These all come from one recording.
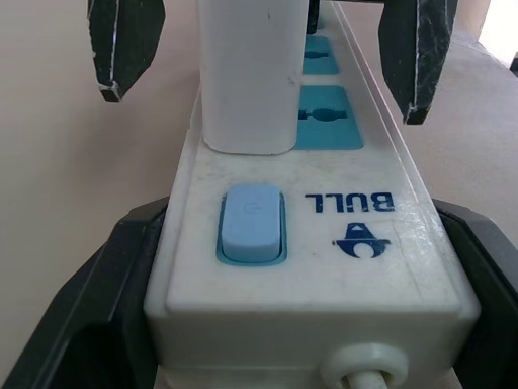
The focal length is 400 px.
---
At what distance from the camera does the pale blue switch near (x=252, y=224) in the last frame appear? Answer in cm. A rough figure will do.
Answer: 7 cm.
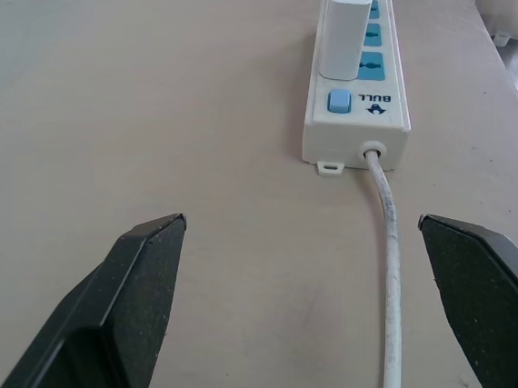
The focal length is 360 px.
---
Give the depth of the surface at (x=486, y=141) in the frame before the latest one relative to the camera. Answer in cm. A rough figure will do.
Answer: 16 cm.
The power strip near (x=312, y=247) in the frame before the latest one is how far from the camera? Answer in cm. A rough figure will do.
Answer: 8 cm.
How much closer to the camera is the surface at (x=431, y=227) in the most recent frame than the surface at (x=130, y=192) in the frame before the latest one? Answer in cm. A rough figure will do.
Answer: 4 cm.
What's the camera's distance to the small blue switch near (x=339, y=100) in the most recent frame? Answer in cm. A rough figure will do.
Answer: 20 cm.
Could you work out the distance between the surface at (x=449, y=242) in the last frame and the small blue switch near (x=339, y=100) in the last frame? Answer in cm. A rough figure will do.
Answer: 13 cm.
